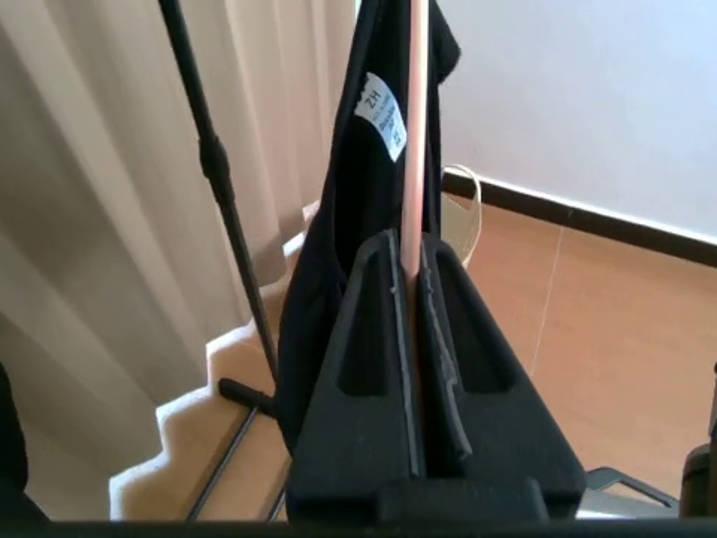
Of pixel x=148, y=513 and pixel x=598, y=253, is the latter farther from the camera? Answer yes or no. Yes.
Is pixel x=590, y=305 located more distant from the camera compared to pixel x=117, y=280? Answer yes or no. Yes.
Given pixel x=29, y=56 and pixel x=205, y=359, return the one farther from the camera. That would be pixel x=205, y=359.
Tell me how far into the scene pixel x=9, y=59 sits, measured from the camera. About 59.3 centimeters from the camera.
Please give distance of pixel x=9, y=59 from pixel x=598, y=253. About 155.9 centimeters apart.
